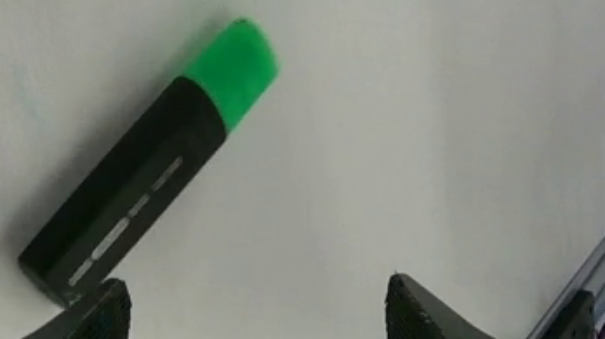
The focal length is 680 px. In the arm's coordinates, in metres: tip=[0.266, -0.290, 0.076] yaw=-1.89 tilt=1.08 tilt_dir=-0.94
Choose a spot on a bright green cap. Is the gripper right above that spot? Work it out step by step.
Bright green cap: at (237, 68)
Where the gripper would land: (99, 263)
Offset right in the image: about 0.049 m
Offset up in the image: about 0.057 m
Image right, in the arm's axes = (cos(yaw), sin(yaw)) = (cos(-1.89), sin(-1.89)) = (-0.314, -0.949)
Image up, in the arm's axes = (-sin(yaw), cos(yaw)) = (0.949, -0.314)
Move = offset right * image right + offset up * image up = 0.049 * (-0.314, -0.949) + 0.057 * (0.949, -0.314) = (0.039, -0.064) m
Target = tip + move = (0.266, -0.290) + (0.039, -0.064) = (0.305, -0.354) m
Distance to move = sqrt(0.039^2 + (-0.064)^2) = 0.075 m
Lined up (within 0.02 m)? 0.075 >= 0.02, so no
